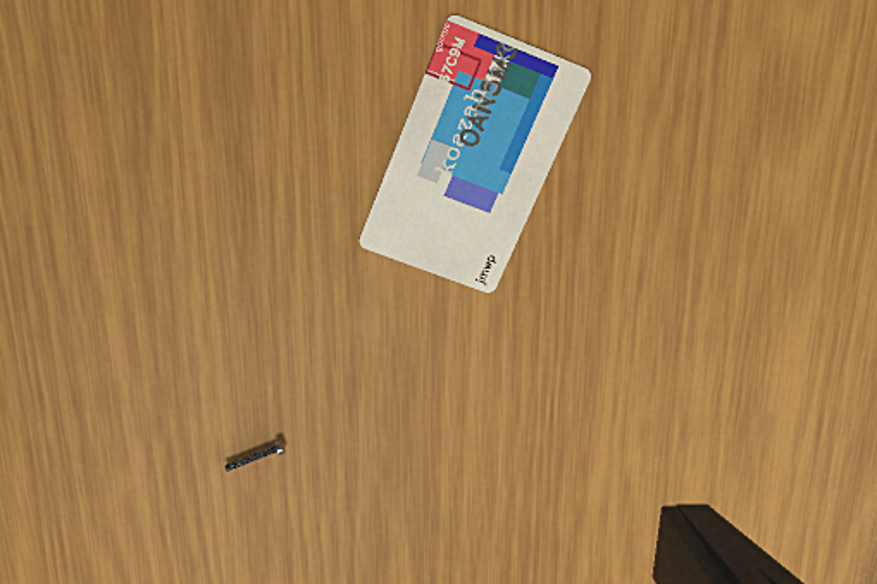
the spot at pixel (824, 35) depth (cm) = 27.7
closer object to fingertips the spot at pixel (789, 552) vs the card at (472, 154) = card at (472, 154)
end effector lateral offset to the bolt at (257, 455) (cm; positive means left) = +2.3
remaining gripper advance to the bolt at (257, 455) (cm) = 19.0
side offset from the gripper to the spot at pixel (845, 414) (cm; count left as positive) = -20.9
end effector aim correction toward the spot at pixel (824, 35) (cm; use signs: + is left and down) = -17.5, -5.9
